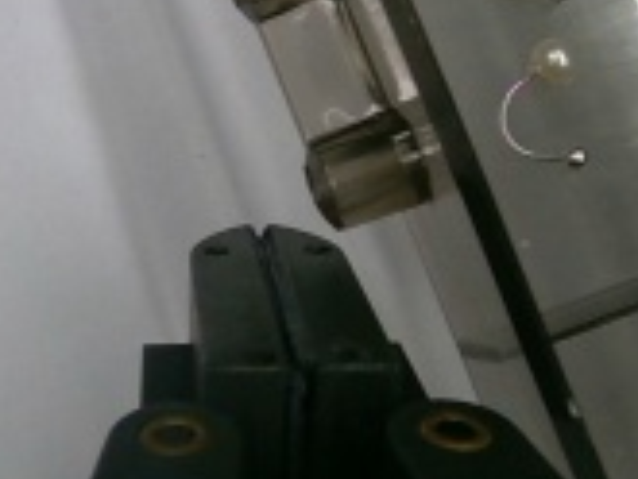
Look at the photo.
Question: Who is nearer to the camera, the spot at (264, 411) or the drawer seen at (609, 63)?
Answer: The spot at (264, 411)

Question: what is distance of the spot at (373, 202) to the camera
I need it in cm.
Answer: ~9.1 centimetres

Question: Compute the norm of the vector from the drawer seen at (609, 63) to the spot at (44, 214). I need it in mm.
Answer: ~97 millimetres

